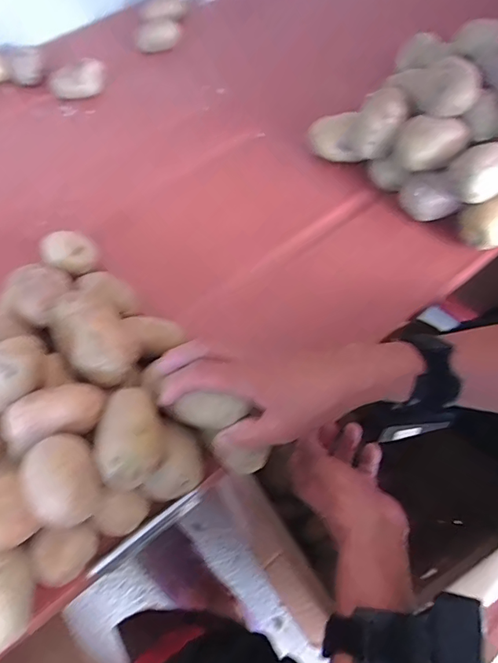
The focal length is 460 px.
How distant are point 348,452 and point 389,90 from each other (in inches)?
16.62

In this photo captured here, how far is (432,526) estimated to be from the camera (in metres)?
0.727

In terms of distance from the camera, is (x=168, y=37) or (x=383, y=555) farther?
(x=168, y=37)

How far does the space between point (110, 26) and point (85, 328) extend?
2.076 feet

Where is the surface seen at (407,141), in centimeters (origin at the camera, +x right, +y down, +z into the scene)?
(17.4, -20.9, 50.2)

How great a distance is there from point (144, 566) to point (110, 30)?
878mm

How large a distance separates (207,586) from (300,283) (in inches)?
18.65

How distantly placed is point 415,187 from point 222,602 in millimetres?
634

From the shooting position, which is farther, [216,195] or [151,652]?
[216,195]

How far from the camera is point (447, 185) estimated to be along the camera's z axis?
0.496 metres

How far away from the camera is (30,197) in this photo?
2.125 ft

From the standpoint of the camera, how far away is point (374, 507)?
1.134 feet

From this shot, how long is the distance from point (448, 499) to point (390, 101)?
572 mm

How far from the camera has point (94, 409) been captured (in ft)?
1.222

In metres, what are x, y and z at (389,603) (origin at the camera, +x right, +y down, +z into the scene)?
(0.094, 0.182, 0.306)

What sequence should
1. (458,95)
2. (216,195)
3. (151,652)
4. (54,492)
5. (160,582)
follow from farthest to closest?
(160,582) → (216,195) → (458,95) → (151,652) → (54,492)

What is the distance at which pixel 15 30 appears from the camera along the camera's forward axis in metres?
0.755

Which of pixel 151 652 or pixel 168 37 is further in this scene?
pixel 168 37

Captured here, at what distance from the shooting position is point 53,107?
67.4cm

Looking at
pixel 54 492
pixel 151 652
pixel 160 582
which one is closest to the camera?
pixel 54 492

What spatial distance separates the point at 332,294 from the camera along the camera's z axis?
59.3cm

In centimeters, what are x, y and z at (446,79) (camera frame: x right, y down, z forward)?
(21.0, -26.8, 48.7)

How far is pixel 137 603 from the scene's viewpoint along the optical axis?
72.8cm
